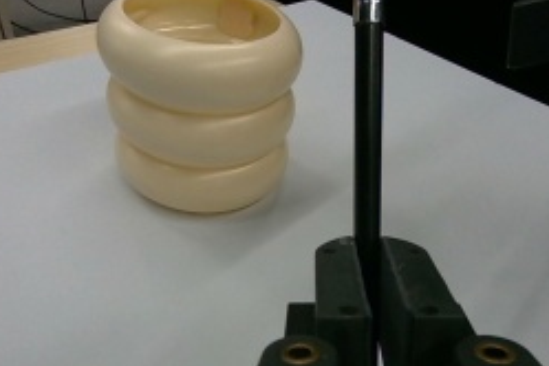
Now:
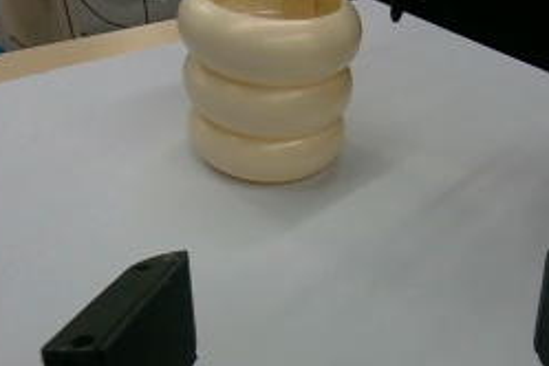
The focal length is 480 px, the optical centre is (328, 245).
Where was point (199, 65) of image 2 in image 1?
[123, 90]
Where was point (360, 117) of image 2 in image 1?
[305, 135]
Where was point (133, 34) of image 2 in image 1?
[59, 37]
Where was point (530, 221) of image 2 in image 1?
[478, 246]
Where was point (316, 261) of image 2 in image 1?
[257, 301]
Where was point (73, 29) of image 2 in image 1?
[1, 18]
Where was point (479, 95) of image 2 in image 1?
[427, 109]
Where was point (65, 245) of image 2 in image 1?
out of view
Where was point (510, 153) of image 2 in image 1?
[458, 171]
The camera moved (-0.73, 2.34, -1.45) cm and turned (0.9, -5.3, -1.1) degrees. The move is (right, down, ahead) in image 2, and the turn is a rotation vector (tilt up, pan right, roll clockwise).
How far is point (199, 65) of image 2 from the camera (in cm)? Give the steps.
Same point in image 1: (123, 90)
Lens distortion: small
With the camera's turn undone = (123, 90) rotated by (-0.9, 5.3, 1.1) degrees = (177, 100)
Parallax in y = 100 - 65 = 35 px
Pixels from centre = 100 - 245 = -145 px
Depth = (focal length * move down - pixels from centre * move ahead) / parallax = (480 * 2.34 - (-145) * (-1.45)) / 35 = (1123.2 - 210.25) / 35 = 912.95 / 35 = 26.1 cm
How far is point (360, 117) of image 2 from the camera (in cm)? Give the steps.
Same point in image 1: (305, 135)
Lens distortion: small
With the camera's turn undone = (305, 135) rotated by (-0.9, 5.3, 1.1) degrees = (351, 143)
Parallax in y = 143 - 117 = 26 px
Pixels from centre = 143 - 245 = -102 px
Depth = (focal length * move down - pixels from centre * move ahead) / parallax = (480 * 2.34 - (-102) * (-1.45)) / 26 = (1123.2 - 147.9) / 26 = 975.3 / 26 = 37.5 cm
